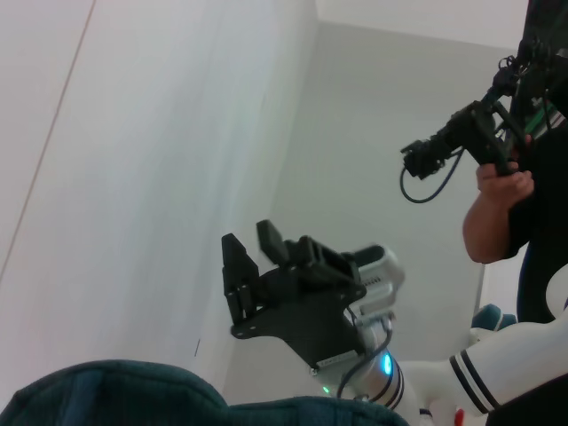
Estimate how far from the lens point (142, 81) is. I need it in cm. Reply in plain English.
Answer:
The distance from the camera to point (142, 81) is 77cm.
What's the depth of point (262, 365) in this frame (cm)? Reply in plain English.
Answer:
Seen from the camera, point (262, 365) lies at a depth of 152cm.
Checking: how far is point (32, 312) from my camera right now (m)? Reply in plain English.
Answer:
The camera sees point (32, 312) at a depth of 0.64m.
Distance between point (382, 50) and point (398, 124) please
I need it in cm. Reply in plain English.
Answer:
From point (382, 50) to point (398, 124) it is 26cm.
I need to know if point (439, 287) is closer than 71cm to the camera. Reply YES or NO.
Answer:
NO
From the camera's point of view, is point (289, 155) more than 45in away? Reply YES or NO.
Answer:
YES
